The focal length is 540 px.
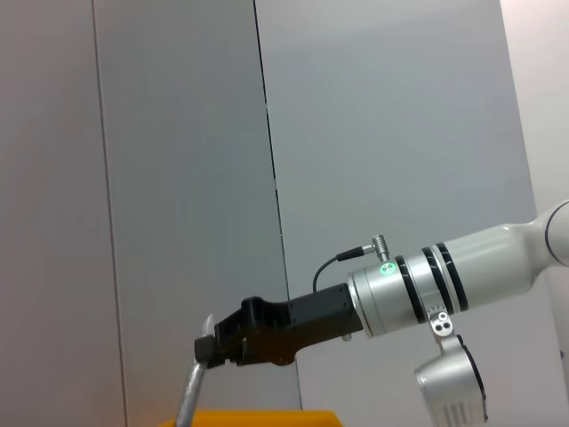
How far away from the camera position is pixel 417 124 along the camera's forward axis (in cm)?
87.1

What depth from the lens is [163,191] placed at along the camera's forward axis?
2.229 feet

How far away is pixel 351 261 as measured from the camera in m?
0.90

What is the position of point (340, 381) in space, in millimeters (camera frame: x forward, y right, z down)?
(898, 104, 273)

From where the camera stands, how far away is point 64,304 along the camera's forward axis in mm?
520

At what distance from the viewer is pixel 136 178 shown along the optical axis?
0.64m

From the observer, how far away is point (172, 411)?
63.2cm

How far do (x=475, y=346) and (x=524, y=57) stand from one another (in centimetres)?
191.4

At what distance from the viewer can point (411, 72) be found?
87.9 centimetres

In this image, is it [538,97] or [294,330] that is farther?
[538,97]

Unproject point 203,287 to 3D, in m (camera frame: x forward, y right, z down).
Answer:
(0.722, -0.100, 0.096)

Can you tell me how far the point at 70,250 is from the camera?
0.54 metres

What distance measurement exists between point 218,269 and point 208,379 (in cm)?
14.8

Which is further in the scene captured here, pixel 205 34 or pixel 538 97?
pixel 538 97

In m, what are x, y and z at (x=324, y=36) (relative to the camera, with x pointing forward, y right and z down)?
(0.942, 0.081, -0.310)

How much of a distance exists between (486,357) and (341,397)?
0.24 metres

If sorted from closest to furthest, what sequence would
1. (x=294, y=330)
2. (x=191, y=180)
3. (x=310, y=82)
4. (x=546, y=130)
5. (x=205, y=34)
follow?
(x=294, y=330)
(x=191, y=180)
(x=205, y=34)
(x=310, y=82)
(x=546, y=130)

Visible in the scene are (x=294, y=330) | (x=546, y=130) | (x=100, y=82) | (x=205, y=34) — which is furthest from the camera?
(x=546, y=130)

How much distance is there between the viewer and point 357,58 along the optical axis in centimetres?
91.6

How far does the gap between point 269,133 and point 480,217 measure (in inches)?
15.14

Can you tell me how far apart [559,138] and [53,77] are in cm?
222.0

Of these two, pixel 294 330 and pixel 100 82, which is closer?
pixel 294 330

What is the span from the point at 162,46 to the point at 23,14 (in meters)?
0.22
